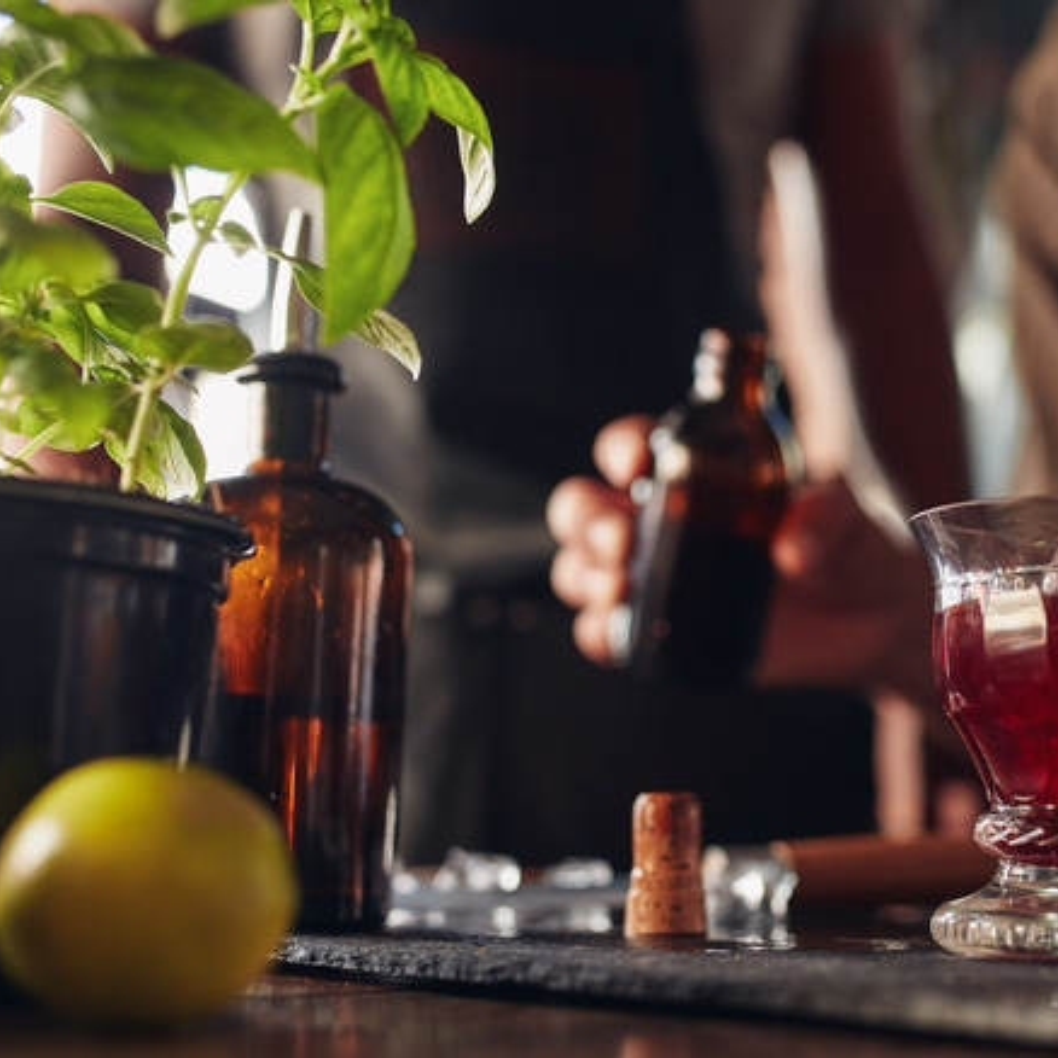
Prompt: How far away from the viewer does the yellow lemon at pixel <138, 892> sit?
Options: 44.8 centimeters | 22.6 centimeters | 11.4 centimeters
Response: 44.8 centimeters

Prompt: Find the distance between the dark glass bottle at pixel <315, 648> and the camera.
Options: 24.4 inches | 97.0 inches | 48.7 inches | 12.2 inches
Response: 24.4 inches

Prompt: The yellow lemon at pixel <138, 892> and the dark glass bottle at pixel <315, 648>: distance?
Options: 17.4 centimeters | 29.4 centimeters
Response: 17.4 centimeters

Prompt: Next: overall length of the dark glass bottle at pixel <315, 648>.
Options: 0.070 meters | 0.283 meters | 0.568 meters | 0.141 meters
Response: 0.141 meters

